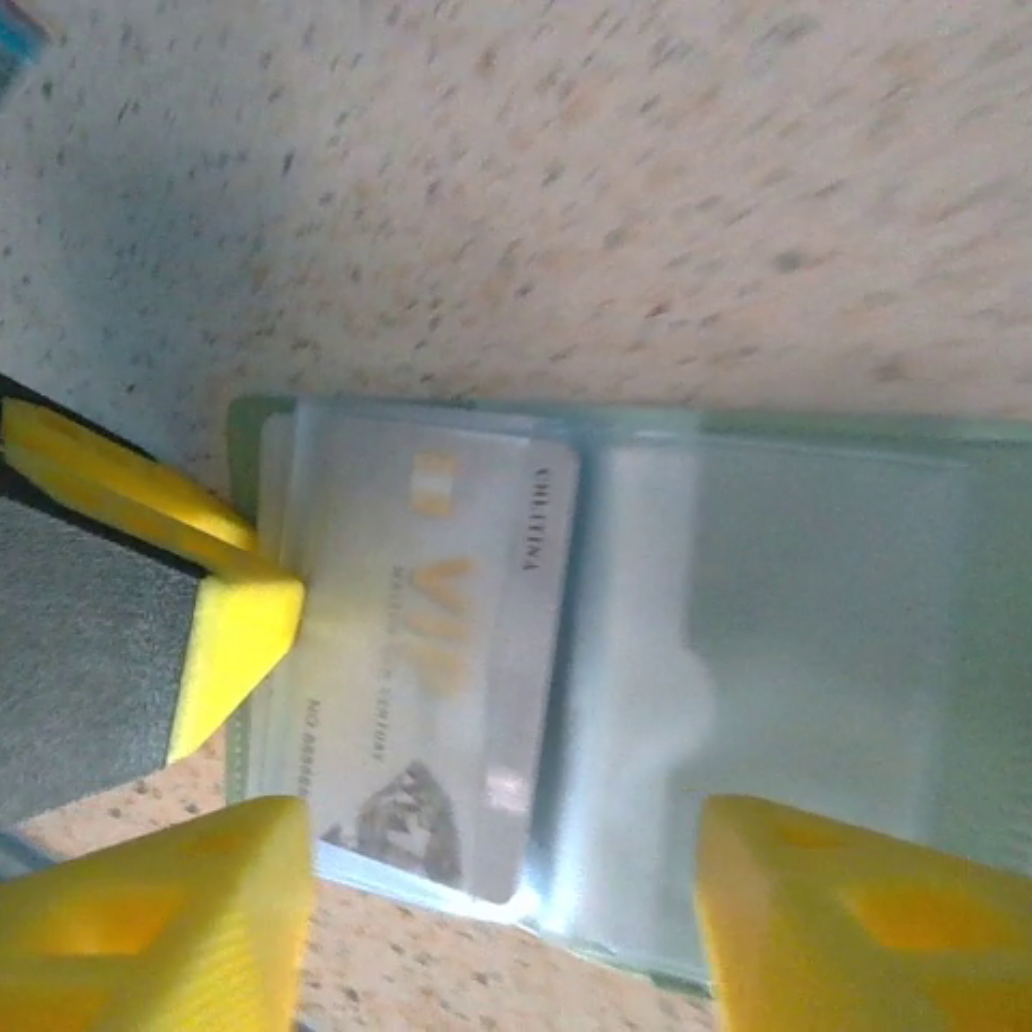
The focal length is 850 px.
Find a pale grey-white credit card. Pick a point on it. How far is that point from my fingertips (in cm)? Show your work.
Where the fingertips would meet: pixel (503, 837), depth ≈ 9.3 cm
Pale grey-white credit card: pixel (424, 527), depth ≈ 16.0 cm
Ahead = object depth − fingertip depth = 16.0 − 9.3 = 6.7 cm
Right of the fingertips ≈ -1.4 cm
Down from the fingertips ≈ -3.4 cm
Straight-line distance = √(ahead² + right² + down²) = √(6.7² + (-1.4)² + (-3.4)²) = 7.6 cm
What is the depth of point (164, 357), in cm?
19.5
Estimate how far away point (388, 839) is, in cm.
16.8
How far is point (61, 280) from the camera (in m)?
0.205
